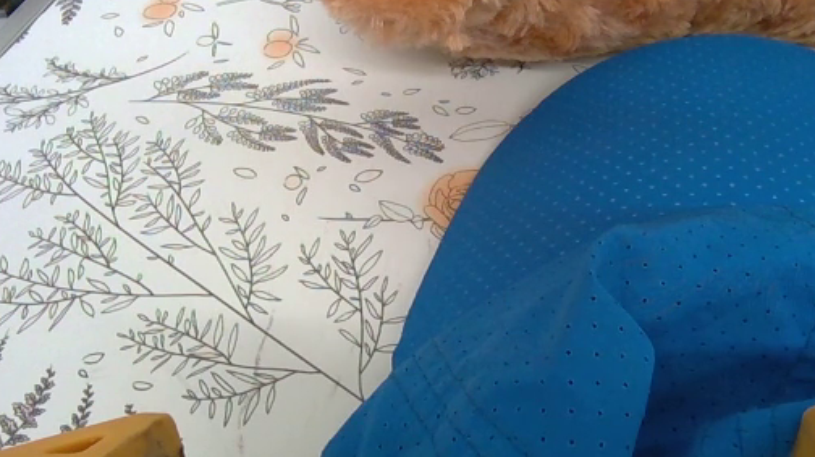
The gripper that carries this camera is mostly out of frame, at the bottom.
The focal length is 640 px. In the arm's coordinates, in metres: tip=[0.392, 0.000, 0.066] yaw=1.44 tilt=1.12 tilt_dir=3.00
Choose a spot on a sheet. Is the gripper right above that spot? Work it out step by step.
Sheet: pixel (212, 188)
Spot straight below the gripper: (486, 443)
Gap right in the picture ≈ -0.086 m
Gap up in the picture ≈ 0.100 m
Picture right, in the arm's axes = (cos(yaw), sin(yaw)) = (cos(1.44), sin(1.44)) = (0.130, 0.991)
Picture up, in the arm's axes = (-sin(yaw), cos(yaw)) = (-0.991, 0.130)
Move = gap right × picture right + gap up × picture up = -0.086 × (0.130, 0.991) + 0.100 × (-0.991, 0.130) = (-0.110, -0.072) m
Target = tip + move = (0.392, 0.000) + (-0.110, -0.072) = (0.282, -0.072) m
Distance to move = √((-0.110)² + (-0.072)²) = 0.131 m
Lined up (within 0.02 m)? 0.131 ≥ 0.02, so no
